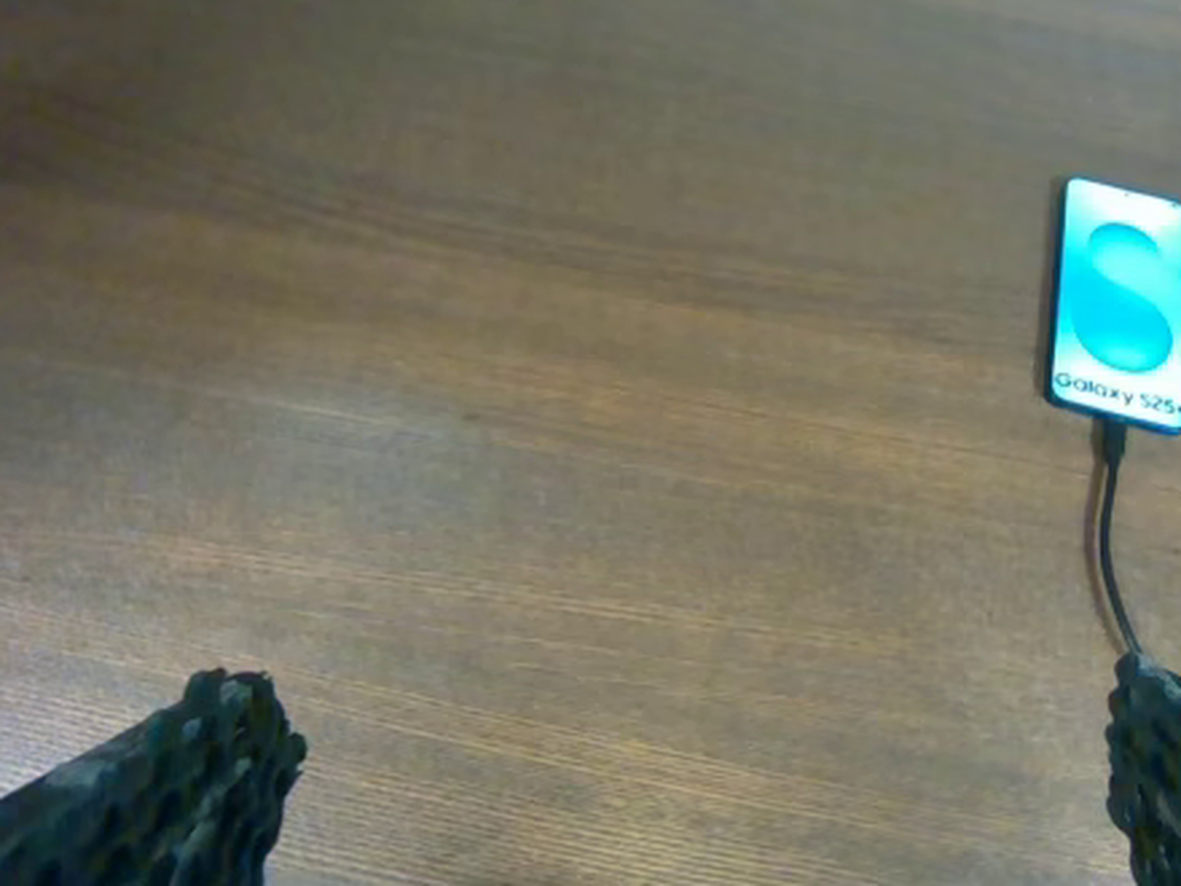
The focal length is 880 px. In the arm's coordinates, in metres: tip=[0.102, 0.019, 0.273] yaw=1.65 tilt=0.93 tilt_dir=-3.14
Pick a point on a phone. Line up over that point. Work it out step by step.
Phone: pixel (1120, 377)
Where the gripper would land: (629, 817)
Error right in the image ≈ 0.248 m
Error up in the image ≈ 0.211 m
Image right, in the arm's axes = (cos(yaw), sin(yaw)) = (cos(1.65), sin(1.65)) = (-0.079, 0.997)
Image up, in the arm's axes = (-sin(yaw), cos(yaw)) = (-0.997, -0.079)
Move = error right · image right + error up · image up = 0.248 · (-0.079, 0.997) + 0.211 · (-0.997, -0.079) = (-0.230, 0.231) m
Target = tip + move = (0.102, 0.019) + (-0.230, 0.231) = (-0.128, 0.250) m
Distance to move = √((-0.230)² + 0.231²) = 0.326 m
Already lined up (within 0.02 m)? 0.326 ≥ 0.02, so no
